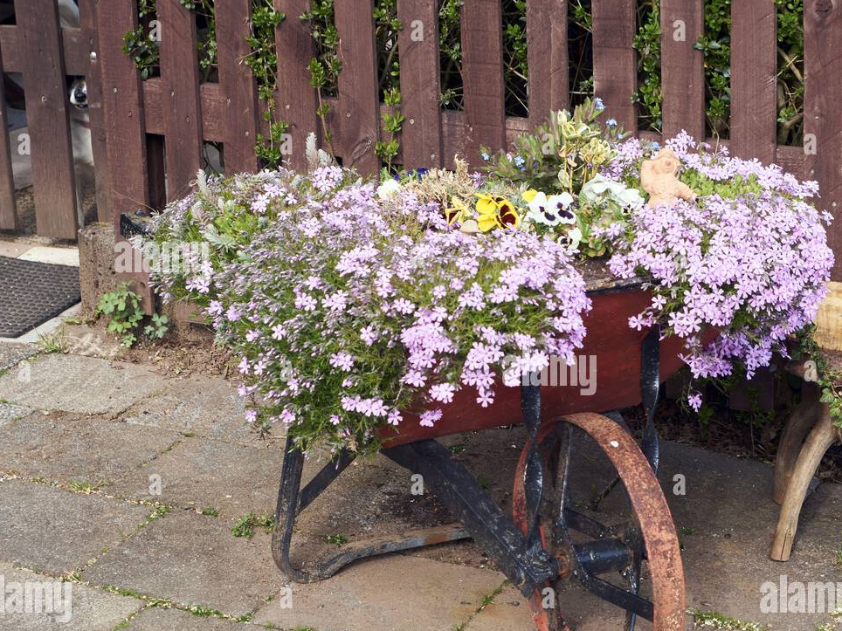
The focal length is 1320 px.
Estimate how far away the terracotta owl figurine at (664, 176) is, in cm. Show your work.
Edge pixels: (664, 147), (688, 202)
Actual size ≈ 15.0 cm
Size in pixels = √((688 − 664)² + (202 − 147)²) = 60 px
Distance from the camera = focal length × actual size / size in pixels = 1320 × 15.0 / 60 = 330.0 cm
